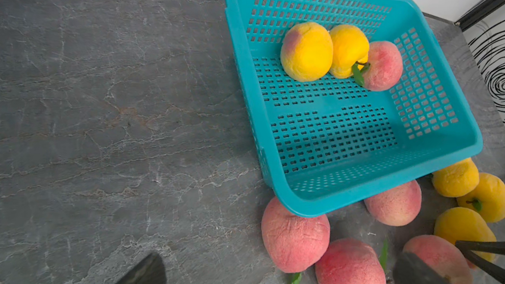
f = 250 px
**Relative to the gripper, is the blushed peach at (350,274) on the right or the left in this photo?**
right

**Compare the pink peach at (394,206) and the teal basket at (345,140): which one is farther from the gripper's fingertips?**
teal basket

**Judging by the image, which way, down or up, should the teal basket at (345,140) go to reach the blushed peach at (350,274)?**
down

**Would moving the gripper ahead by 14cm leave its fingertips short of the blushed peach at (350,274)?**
no

